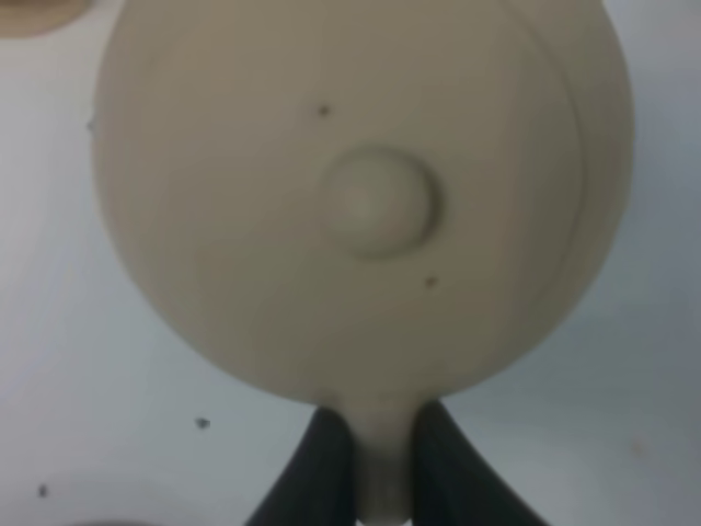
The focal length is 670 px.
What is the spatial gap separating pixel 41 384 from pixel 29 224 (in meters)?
0.057

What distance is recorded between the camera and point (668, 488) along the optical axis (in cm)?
26.6

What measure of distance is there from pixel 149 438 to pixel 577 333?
16.7 cm

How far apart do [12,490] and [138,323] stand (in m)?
0.073

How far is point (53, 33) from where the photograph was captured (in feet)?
0.753

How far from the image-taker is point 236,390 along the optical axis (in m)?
0.252

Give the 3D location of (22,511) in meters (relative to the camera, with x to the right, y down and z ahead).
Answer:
(-0.118, 0.088, 0.240)

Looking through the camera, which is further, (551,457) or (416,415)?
(551,457)

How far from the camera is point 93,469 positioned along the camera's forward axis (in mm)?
245

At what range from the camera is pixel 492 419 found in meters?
0.254

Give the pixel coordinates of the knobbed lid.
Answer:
(378,203)

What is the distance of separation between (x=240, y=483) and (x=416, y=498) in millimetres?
165

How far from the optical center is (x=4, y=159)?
9.10 inches

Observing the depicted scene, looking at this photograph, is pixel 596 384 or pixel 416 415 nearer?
pixel 416 415

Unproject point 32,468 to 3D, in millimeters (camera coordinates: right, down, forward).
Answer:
(-114, 73, 241)

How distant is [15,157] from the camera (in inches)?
9.12

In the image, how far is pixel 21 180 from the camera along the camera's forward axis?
23.3 centimetres
